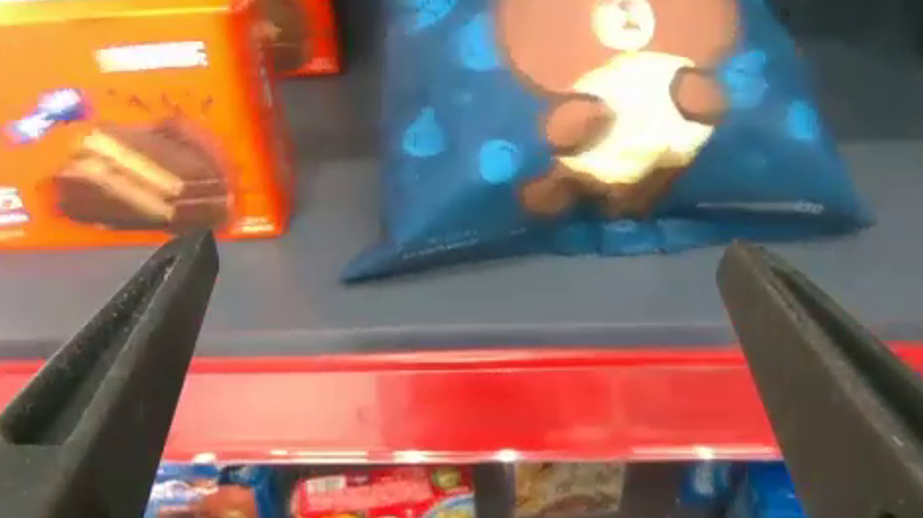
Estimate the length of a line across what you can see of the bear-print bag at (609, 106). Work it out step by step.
Physical span ≈ 15.8 cm
Opposite edges: (383, 106), (813, 106)
Span in pixels = 813 − 383 = 430 px
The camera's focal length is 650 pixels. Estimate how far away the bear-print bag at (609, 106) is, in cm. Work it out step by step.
Depth = focal length × physical span / span in pixels = 650 × 15.8 / 430 = 23.9 cm
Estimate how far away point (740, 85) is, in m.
0.222
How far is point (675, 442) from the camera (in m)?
0.233
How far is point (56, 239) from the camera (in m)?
0.279
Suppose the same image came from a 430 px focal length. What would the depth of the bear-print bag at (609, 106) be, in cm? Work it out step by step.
Depth = focal length × physical span / span in pixels = 430 × 15.8 / 430 = 15.8 cm
